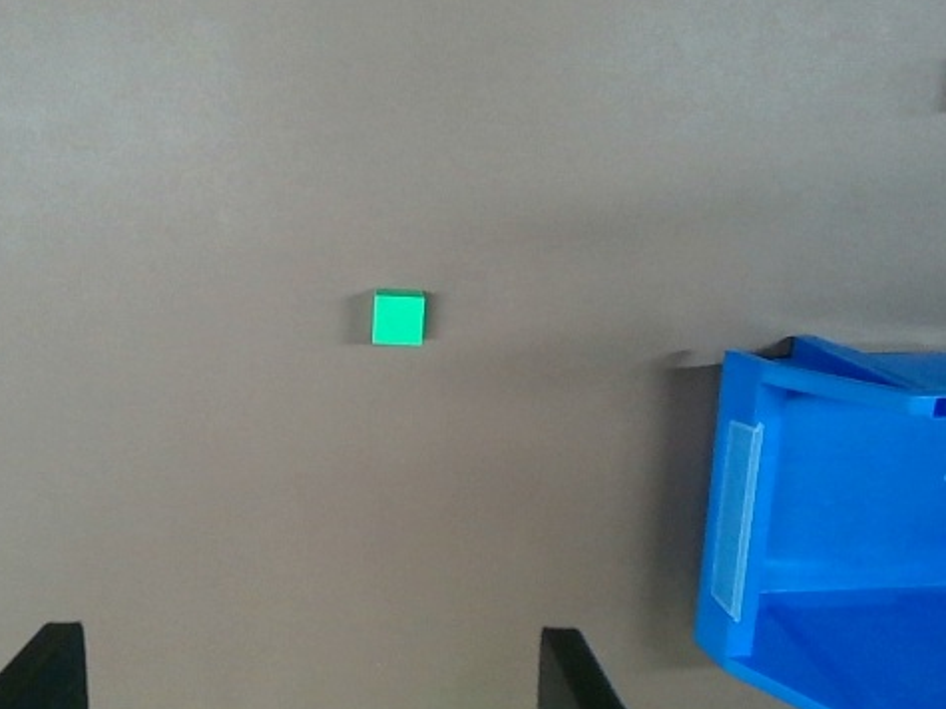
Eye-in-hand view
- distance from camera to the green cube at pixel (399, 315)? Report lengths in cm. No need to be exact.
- 56 cm
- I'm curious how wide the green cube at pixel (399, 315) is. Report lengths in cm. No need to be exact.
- 4 cm
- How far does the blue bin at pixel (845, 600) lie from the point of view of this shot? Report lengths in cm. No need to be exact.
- 64 cm
